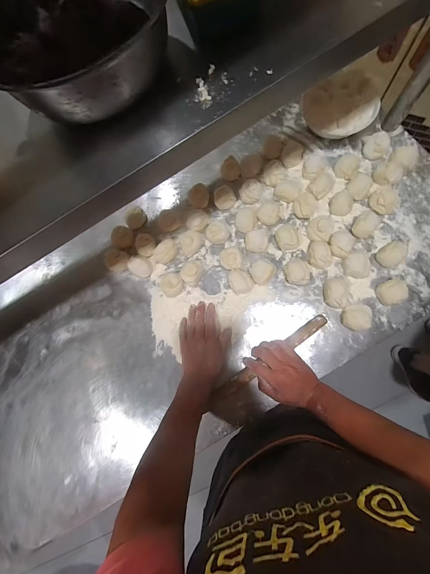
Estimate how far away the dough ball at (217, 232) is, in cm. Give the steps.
Edge pixels: (205, 233), (229, 233)
True size ~ 5.8 cm
Apparent size = 229 - 205 = 24 px
Focal length ~ 240 px
Depth = focal length * true size / apparent size = 240 * 5.8 / 24 = 58.0 cm
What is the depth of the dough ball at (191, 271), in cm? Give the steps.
Edge pixels: (191, 260), (191, 286)
True size ~ 5.9 cm
Apparent size = 286 - 260 = 26 px
Depth = focal length * true size / apparent size = 240 * 5.9 / 26 = 54.5 cm
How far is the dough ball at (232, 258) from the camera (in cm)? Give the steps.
Edge pixels: (231, 246), (230, 270)
True size ~ 5.5 cm
Apparent size = sqrt((231 - 230)**2 + (270 - 246)**2) = 24 px
Depth = focal length * true size / apparent size = 240 * 5.5 / 24 = 55.0 cm
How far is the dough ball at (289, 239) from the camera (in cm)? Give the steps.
Edge pixels: (287, 224), (287, 251)
True size ~ 6.0 cm
Apparent size = 251 - 224 = 27 px
Depth = focal length * true size / apparent size = 240 * 6.0 / 27 = 53.3 cm
